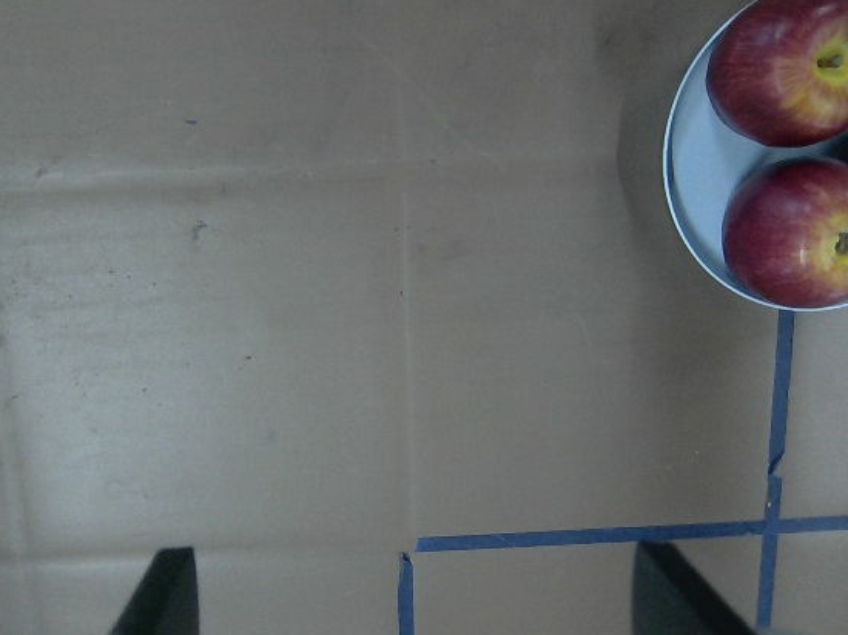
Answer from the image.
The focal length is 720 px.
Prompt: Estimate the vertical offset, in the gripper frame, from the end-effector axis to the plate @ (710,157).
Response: Up by 5 inches.

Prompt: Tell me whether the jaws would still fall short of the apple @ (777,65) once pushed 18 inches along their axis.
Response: No.

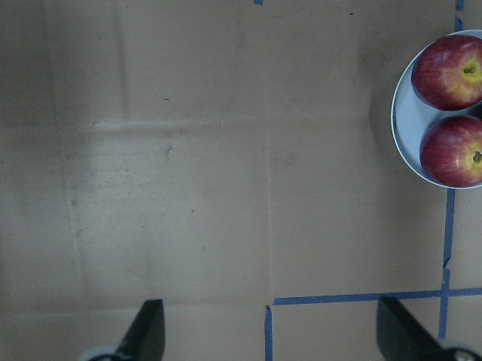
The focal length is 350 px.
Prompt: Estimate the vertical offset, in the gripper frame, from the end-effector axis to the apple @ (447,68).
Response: Up by 6 inches.

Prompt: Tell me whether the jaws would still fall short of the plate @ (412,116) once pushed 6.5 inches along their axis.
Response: Yes.

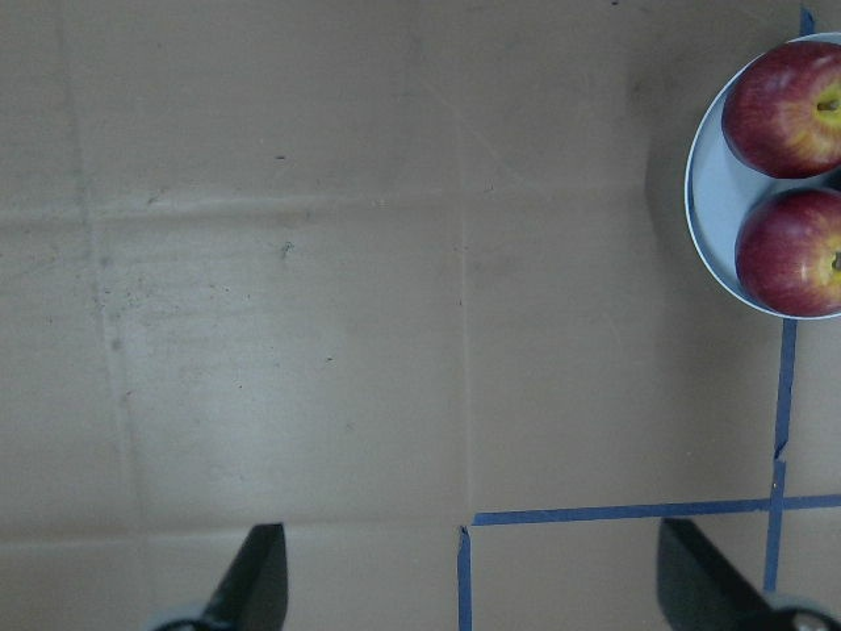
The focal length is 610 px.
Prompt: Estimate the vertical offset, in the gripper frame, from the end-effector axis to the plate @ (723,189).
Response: Up by 5 inches.

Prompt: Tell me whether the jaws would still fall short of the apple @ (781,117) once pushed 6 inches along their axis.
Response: Yes.

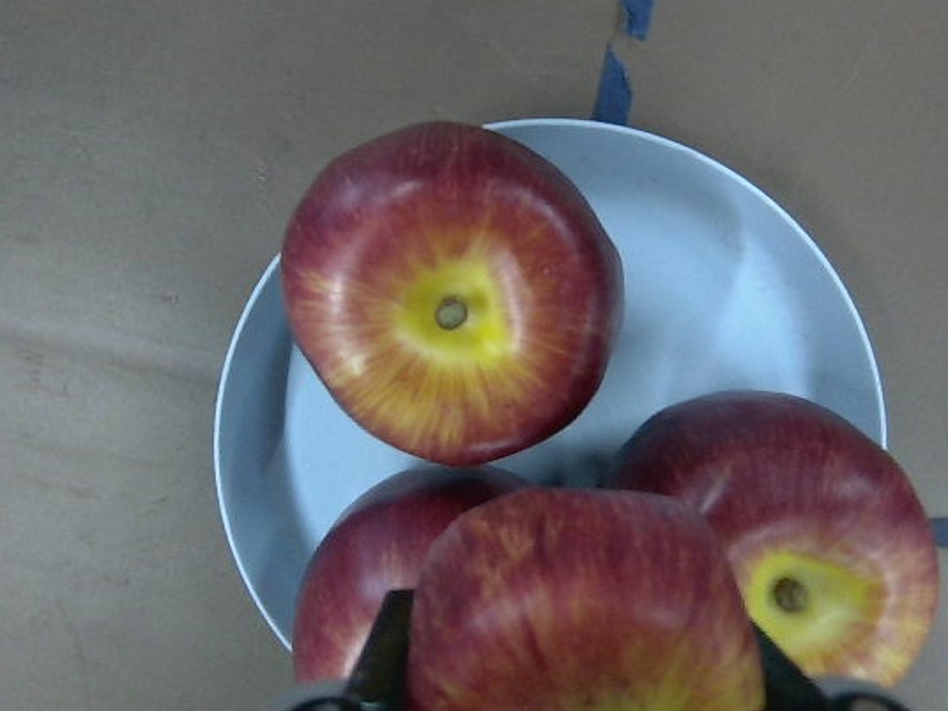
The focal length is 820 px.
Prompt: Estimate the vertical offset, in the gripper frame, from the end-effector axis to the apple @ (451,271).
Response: Up by 3 inches.

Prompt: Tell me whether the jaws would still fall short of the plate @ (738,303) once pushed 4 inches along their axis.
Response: No.

